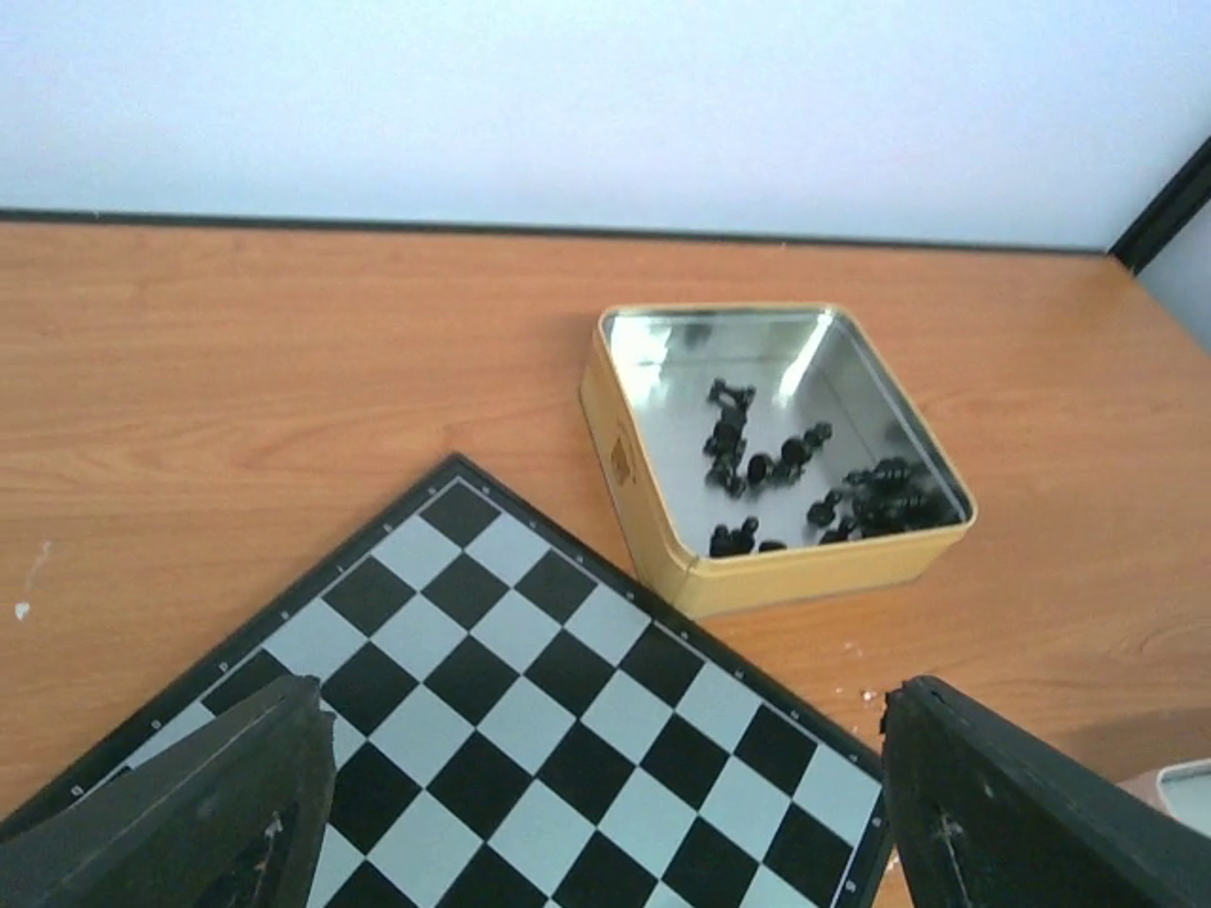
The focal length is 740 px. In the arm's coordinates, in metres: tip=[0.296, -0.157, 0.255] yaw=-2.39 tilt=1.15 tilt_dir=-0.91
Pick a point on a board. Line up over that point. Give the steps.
Board: at (549, 738)
Where the gripper would land: below the picture
Gap right in the picture: about 0.021 m
Gap up in the picture: about 0.079 m
Picture right, in the arm's axes = (cos(yaw), sin(yaw)) = (cos(-2.39), sin(-2.39)) = (-0.731, -0.683)
Picture up, in the arm's axes = (-sin(yaw), cos(yaw)) = (0.683, -0.731)
Move = gap right * picture right + gap up * picture up = 0.021 * (-0.731, -0.683) + 0.079 * (0.683, -0.731) = (0.039, -0.072) m
Goal = tip + move = (0.296, -0.157) + (0.039, -0.072) = (0.335, -0.229) m
Distance to move = sqrt(0.039^2 + (-0.072)^2) = 0.082 m
Lined up already (within 0.02 m)? 0.082 >= 0.02, so no
